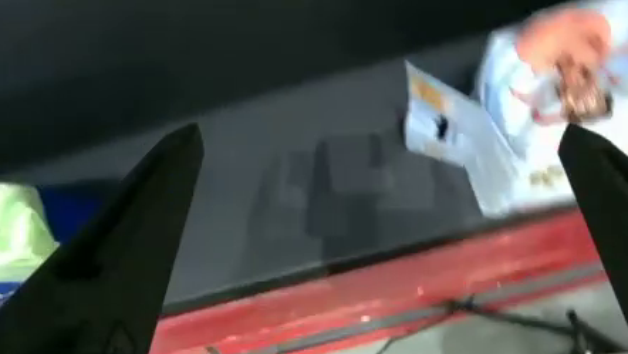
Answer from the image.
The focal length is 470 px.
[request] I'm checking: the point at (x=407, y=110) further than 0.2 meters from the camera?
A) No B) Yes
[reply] B)
